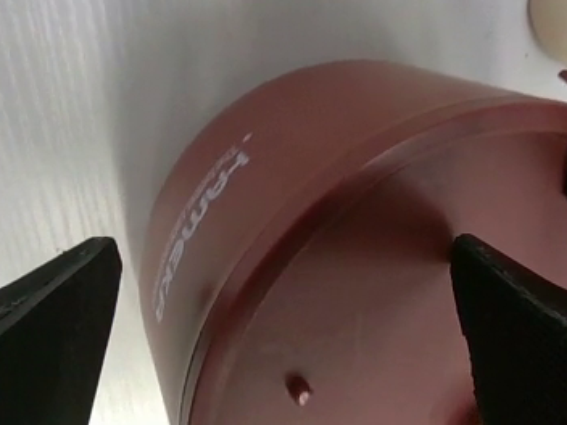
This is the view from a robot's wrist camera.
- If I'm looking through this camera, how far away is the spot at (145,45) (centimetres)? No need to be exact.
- roughly 19 centimetres
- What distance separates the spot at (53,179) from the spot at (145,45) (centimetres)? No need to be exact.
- roughly 5 centimetres
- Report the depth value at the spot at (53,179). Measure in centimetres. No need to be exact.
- roughly 20 centimetres
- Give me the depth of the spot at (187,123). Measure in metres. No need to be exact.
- roughly 0.21 metres
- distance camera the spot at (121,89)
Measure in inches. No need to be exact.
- roughly 8 inches
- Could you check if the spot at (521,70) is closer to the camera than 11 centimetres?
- no
